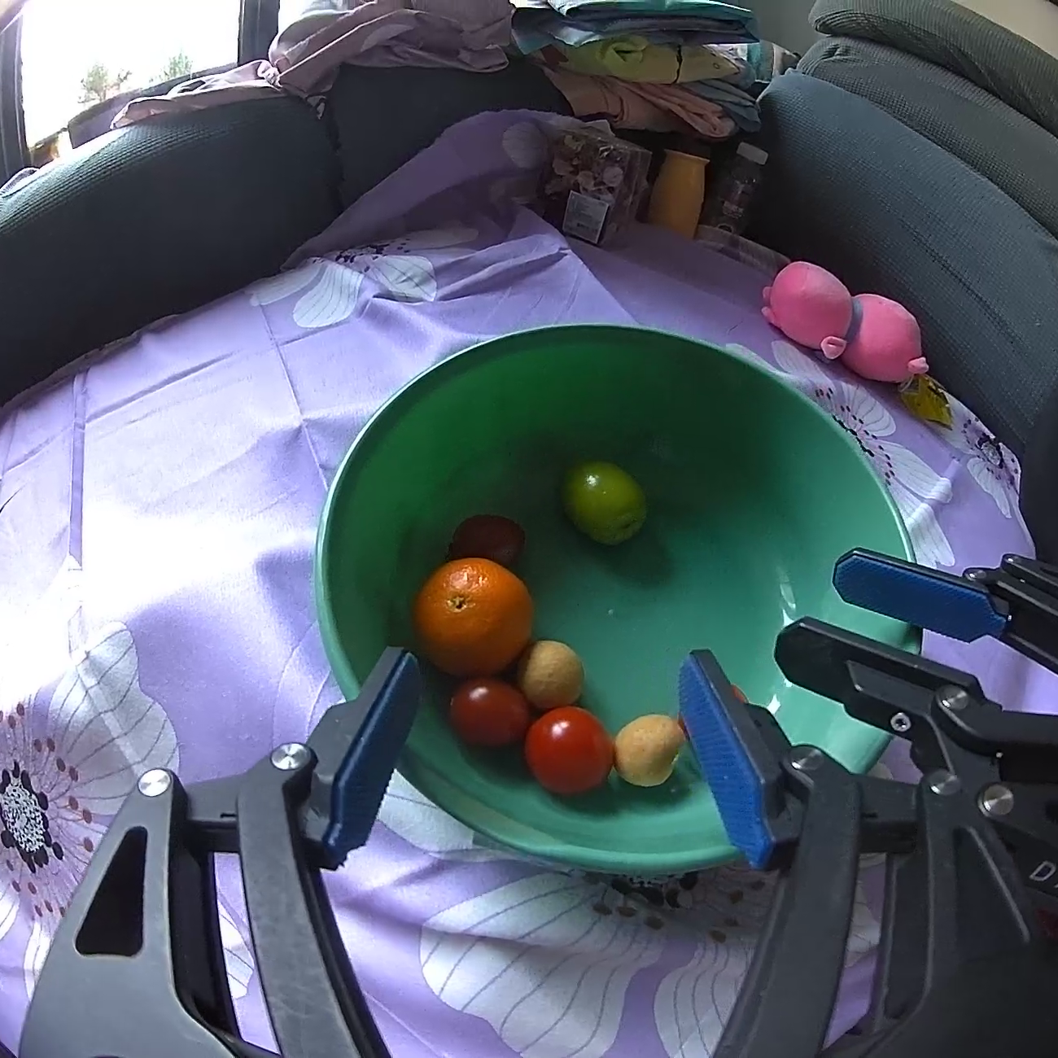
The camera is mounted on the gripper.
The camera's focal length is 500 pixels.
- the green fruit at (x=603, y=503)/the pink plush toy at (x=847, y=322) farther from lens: the pink plush toy
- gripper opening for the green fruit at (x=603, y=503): 4 cm
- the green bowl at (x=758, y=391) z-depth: 21 cm
